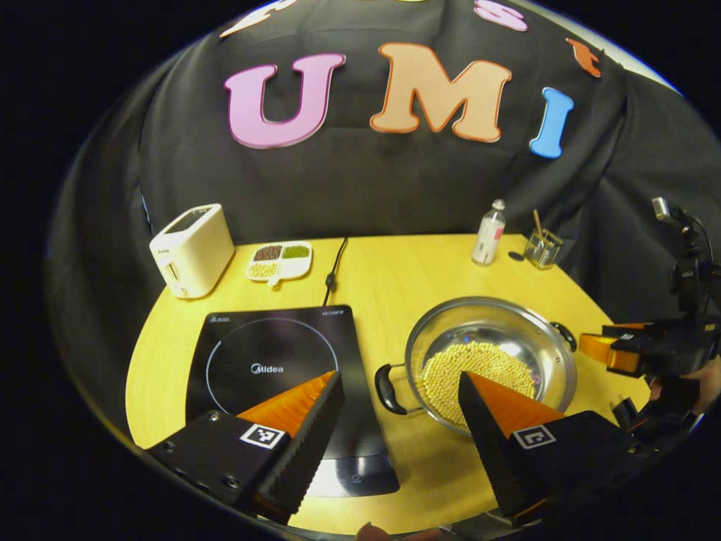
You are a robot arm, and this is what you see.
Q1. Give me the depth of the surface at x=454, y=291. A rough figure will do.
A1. 48 centimetres or so.

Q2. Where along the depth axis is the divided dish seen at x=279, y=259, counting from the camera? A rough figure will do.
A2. Close to 56 centimetres.

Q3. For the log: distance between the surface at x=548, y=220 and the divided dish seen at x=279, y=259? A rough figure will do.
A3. About 86 centimetres.

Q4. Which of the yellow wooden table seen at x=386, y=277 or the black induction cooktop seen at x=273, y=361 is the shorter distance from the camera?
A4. The nearer one is the black induction cooktop.

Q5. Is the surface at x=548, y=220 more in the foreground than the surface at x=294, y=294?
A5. Nope.

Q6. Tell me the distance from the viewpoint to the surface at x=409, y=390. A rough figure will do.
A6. About 30 centimetres from the camera.

